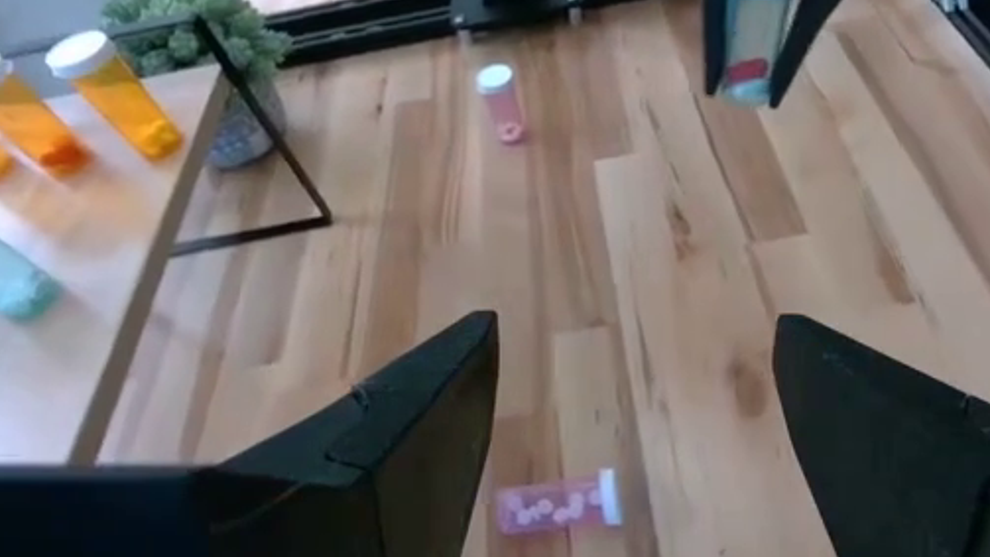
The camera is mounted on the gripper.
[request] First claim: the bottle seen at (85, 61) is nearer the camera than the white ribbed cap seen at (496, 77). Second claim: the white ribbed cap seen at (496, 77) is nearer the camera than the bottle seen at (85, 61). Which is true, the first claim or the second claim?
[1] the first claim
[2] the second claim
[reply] [1]
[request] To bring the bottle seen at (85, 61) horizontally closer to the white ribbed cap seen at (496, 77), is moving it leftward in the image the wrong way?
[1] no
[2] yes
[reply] [2]
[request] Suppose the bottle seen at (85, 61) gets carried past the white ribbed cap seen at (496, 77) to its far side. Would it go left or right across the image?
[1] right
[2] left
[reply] [1]
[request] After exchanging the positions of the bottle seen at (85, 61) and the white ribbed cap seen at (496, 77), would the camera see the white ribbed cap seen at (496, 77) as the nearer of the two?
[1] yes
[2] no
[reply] [1]
